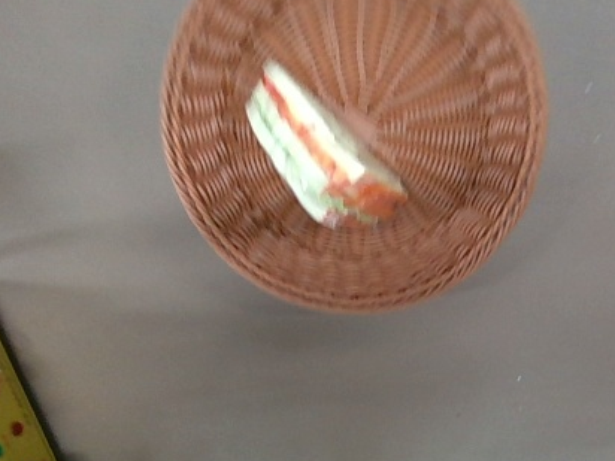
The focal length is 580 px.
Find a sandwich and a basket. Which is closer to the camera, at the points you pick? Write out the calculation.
Sandwich: at (326, 146), depth ≈ 39.6 cm
Basket: at (476, 206), depth ≈ 48.5 cm
Compare the depths: 39.6 < 48.5
Closer to the camera: sandwich
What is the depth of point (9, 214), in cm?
52.4
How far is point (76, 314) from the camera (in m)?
0.562
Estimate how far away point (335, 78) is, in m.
0.463
